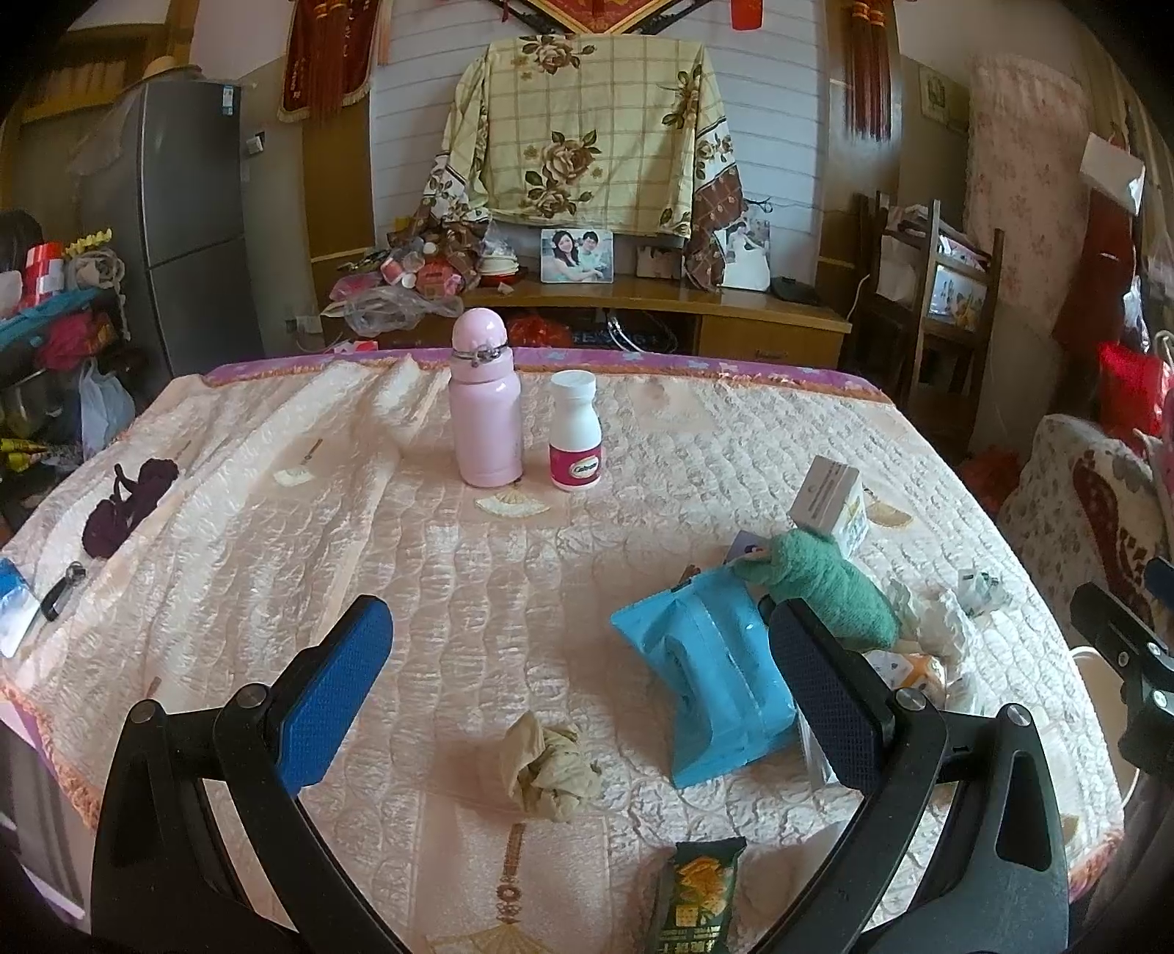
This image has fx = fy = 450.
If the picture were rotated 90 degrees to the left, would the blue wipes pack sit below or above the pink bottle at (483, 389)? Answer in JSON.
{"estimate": "above"}
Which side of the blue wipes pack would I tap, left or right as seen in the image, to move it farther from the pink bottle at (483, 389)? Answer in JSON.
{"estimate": "left"}
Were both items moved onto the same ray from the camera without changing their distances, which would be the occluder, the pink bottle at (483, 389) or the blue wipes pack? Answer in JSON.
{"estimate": "the blue wipes pack"}
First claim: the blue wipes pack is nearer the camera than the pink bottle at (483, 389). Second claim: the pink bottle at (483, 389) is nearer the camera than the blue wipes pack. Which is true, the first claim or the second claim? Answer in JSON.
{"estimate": "the first claim"}
